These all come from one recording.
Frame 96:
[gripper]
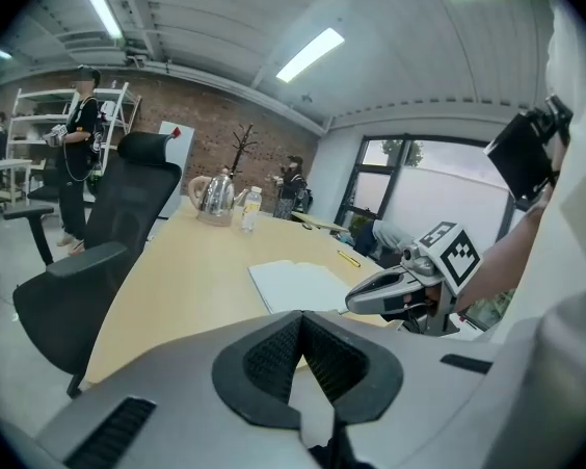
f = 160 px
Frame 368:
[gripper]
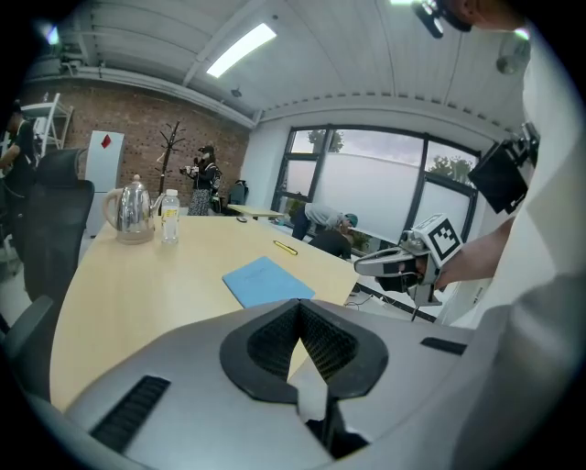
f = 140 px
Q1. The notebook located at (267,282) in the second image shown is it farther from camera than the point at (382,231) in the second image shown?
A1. no

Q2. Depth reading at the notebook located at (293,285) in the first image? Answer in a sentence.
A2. From the lens, the notebook located at (293,285) in the first image is about 0.39 meters away.

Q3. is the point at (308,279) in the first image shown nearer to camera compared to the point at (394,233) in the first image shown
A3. yes

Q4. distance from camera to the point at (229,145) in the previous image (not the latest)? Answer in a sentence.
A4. In camera coordinates, the point at (229,145) in the previous image (not the latest) has a depth of 2.82 meters.

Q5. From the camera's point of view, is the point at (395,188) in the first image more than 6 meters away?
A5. no

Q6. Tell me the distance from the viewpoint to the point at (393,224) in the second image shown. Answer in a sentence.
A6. Relative to the camera, the point at (393,224) in the second image shown sits at a depth of 1.86 meters.

